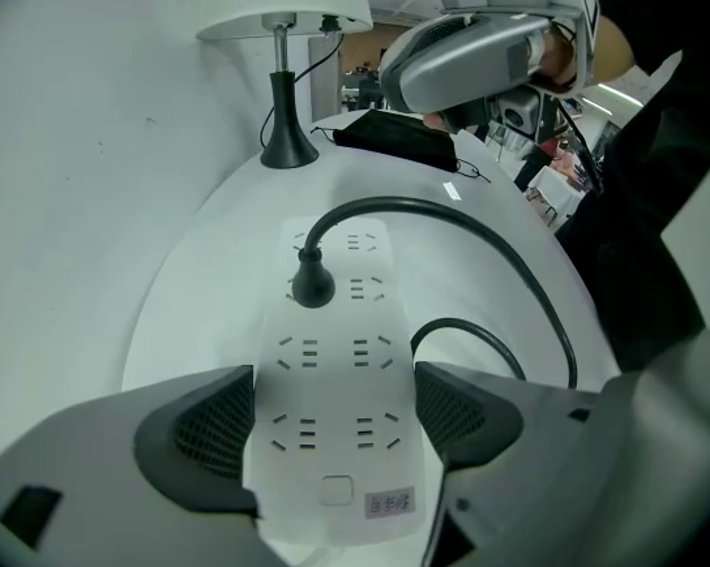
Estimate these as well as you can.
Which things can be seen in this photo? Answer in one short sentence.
There is a white power strip, a black plug with a cable, a lamp-like object with a black base, a flat black item with thin loops, and parts of a robot or gripper.
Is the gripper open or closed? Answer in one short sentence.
The gripper is open, with its jaws apart on either side of a white object.
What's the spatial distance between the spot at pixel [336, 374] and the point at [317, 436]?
2.9 cm.
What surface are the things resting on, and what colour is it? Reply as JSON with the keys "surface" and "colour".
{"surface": "table", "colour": "white"}
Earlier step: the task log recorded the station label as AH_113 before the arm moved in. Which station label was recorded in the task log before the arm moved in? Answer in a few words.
AH_113
